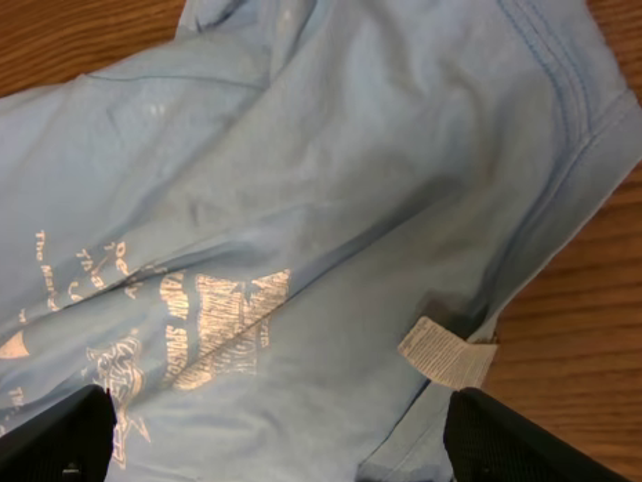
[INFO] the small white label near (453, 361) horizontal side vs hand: right
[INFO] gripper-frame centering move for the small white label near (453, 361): right by 82 millimeters, then down by 65 millimeters
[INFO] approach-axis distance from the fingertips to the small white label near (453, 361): 98 millimeters
